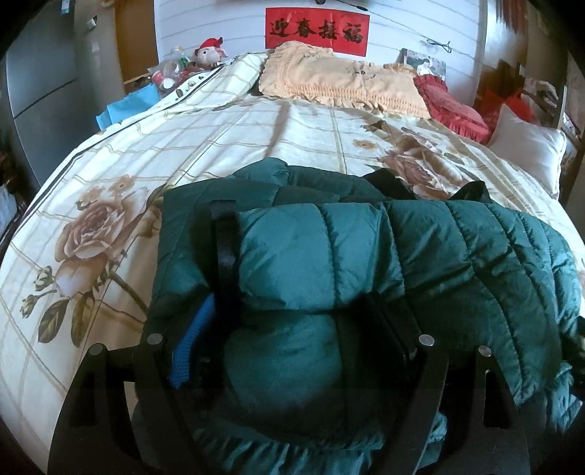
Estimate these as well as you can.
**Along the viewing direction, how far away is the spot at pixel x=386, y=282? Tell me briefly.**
Maybe 10.0 centimeters.

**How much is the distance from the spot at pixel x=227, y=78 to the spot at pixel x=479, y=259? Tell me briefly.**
Roughly 88.6 centimeters in a straight line.

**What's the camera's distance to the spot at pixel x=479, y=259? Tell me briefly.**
9.5 centimeters, roughly.

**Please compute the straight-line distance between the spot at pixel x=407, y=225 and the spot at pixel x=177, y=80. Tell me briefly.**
About 104.8 centimeters apart.

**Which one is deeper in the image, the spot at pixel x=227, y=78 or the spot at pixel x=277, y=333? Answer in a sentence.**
My answer is the spot at pixel x=227, y=78.

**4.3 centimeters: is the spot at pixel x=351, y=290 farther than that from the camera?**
yes

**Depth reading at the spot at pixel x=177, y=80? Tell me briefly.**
Depth: 69.7 centimeters.

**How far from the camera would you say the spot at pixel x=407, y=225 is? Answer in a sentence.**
The depth is 10.9 centimeters.

